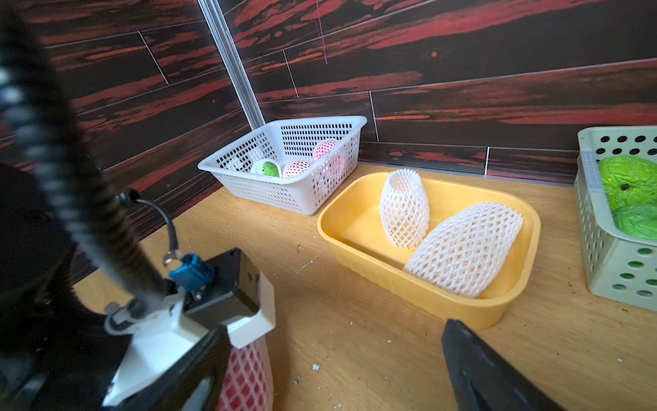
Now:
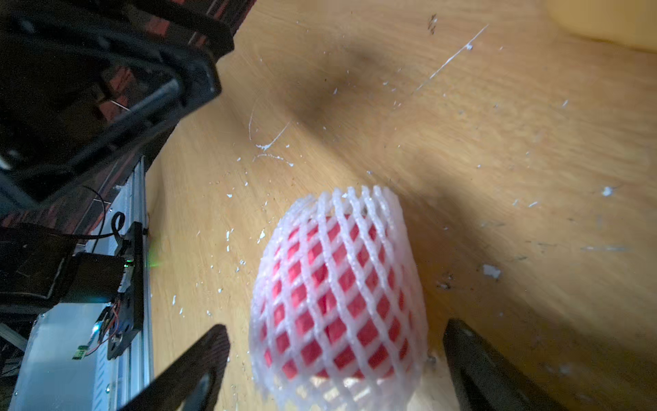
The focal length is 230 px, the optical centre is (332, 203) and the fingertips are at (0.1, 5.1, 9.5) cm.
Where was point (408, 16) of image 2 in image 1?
[289, 242]
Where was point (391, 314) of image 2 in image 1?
[259, 393]
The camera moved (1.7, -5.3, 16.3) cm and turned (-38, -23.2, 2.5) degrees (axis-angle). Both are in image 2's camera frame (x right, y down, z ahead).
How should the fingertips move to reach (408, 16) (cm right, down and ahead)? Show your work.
Match in image 1: (289, 242)
Lens distortion: small, but non-square pixels can throw off triangulation
Depth: about 20.1 cm
Right of the camera: about 6.6 cm
Down from the camera: about -15.3 cm
Offset = (right, down, depth) - fingertips = (6.6, -15.3, 20.1) - (0.1, 5.1, 9.5) = (6.5, -20.4, 10.6) cm
Between the fingers? no
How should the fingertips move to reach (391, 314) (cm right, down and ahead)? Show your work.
Match in image 1: (259, 393)
Lens distortion: small, but non-square pixels can throw off triangulation
Depth: about 8.6 cm
Right of the camera: about 2.2 cm
Down from the camera: about 3.9 cm
Offset = (right, down, depth) - fingertips = (2.2, 3.9, 8.6) - (0.1, 5.1, 9.5) = (2.1, -1.2, -0.9) cm
Between the fingers? maybe
